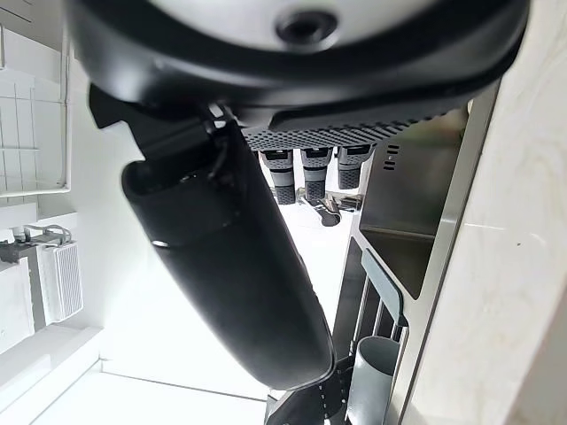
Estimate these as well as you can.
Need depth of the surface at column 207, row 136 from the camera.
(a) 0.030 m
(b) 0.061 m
b
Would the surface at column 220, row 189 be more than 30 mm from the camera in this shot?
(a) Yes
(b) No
a
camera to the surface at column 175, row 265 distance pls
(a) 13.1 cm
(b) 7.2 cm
b
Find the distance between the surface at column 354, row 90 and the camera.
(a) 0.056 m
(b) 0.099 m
a
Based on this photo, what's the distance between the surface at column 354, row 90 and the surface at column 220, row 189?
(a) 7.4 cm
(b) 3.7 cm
b
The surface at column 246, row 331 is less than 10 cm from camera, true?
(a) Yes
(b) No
a
